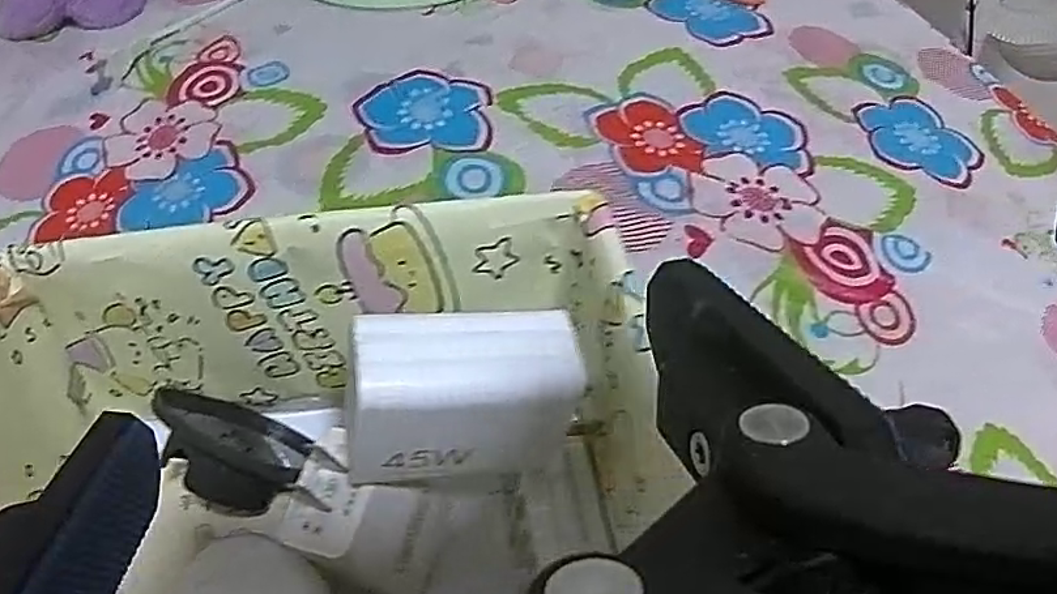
- How wide should I open the fingers to get around the white rectangular charger block?
[a] 0.057 m [b] 0.040 m
- [a] 0.057 m
- The white rectangular charger block is how far from the camera?
[a] 0.099 m [b] 0.187 m [c] 0.052 m [d] 0.355 m
- [b] 0.187 m
- How far apart are the white rectangular charger block at pixel (461, 394) and the pale yellow cartoon-printed fabric box at pixel (77, 329) in real space, point to point?
[a] 0.138 m [b] 0.066 m
- [a] 0.138 m
